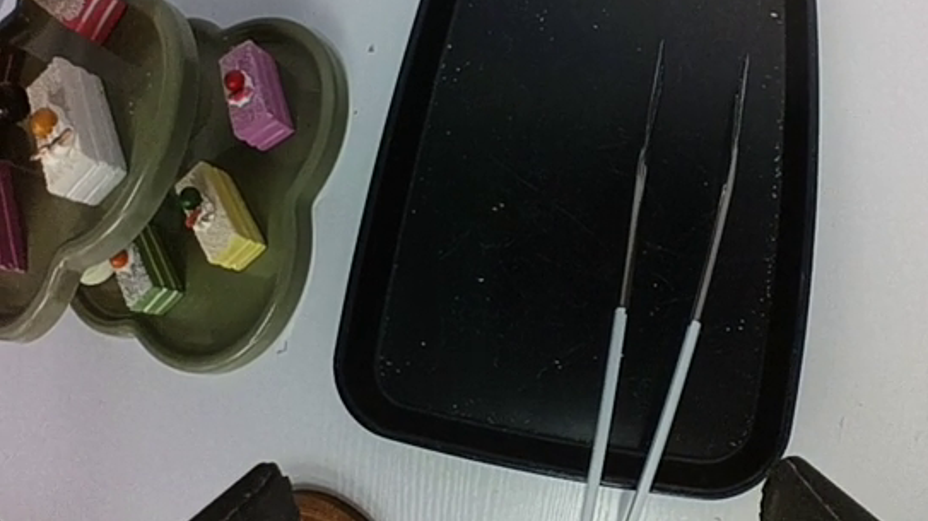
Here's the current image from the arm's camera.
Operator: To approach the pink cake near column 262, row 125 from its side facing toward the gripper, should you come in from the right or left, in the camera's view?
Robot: Right
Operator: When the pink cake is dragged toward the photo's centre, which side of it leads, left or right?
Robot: Right
